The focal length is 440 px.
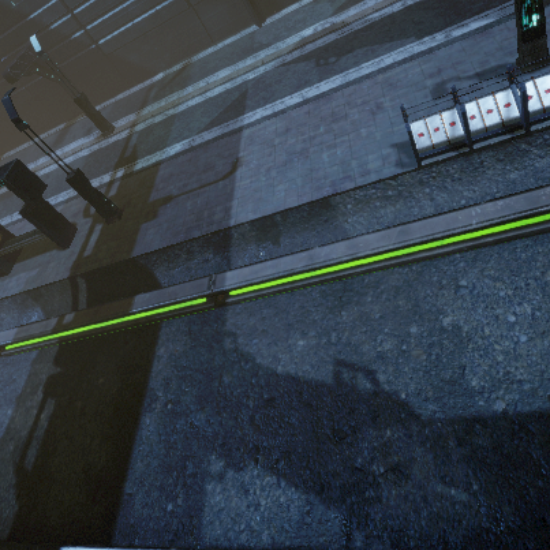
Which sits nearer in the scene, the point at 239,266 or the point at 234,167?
the point at 239,266

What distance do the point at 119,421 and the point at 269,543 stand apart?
17.9 ft

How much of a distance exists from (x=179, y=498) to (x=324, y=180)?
8843 mm

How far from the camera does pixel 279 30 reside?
20062mm

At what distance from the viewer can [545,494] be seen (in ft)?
25.4

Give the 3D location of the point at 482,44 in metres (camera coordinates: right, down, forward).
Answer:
(6.11, -6.92, 12.90)

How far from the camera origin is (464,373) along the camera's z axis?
921cm

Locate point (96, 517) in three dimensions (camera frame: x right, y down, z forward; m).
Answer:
(-4.40, 5.82, 10.92)

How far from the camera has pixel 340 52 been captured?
16.3 metres

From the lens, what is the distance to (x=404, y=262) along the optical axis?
11075 mm

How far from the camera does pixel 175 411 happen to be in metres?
11.7

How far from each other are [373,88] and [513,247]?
277 inches

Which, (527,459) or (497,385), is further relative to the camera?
(497,385)

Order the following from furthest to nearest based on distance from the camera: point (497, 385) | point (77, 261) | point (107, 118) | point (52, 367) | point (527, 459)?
point (107, 118), point (77, 261), point (52, 367), point (497, 385), point (527, 459)

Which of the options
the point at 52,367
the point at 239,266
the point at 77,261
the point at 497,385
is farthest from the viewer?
the point at 77,261

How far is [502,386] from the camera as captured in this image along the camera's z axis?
8.81 metres

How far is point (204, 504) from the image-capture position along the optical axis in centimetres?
998

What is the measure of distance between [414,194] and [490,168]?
1822 millimetres

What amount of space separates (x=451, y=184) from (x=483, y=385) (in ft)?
16.3

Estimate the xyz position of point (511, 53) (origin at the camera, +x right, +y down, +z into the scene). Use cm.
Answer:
(649, -620, 1214)

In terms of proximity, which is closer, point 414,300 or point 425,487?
point 425,487

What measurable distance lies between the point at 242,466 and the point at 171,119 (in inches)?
615

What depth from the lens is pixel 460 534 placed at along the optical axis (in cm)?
790
